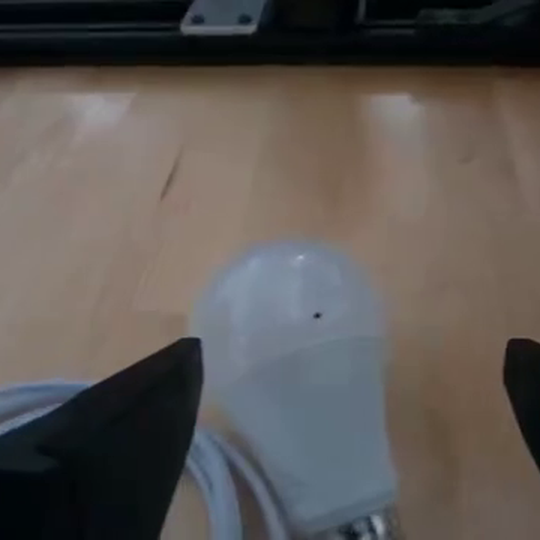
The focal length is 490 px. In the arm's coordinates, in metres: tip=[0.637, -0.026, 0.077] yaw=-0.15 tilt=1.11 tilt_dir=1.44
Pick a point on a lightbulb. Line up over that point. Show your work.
Lightbulb: at (269, 395)
Spot straight below the gripper: (350, 428)
Gap right in the image ~ -0.023 m
Gap up in the image ~ 0.010 m
Image right, in the arm's axes = (cos(yaw), sin(yaw)) = (cos(-0.15), sin(-0.15)) = (0.989, -0.149)
Image up, in the arm's axes = (-sin(yaw), cos(yaw)) = (0.149, 0.989)
Move = gap right * image right + gap up * image up = -0.023 * (0.989, -0.149) + 0.010 * (0.149, 0.989) = (-0.021, 0.013) m
New position = tip + move = (0.637, -0.026) + (-0.021, 0.013) = (0.616, -0.013) m
Distance to move = sqrt((-0.021)**2 + 0.013**2) = 0.025 m
Lined up before the move (within 0.02 m)? 0.025 >= 0.02, so no
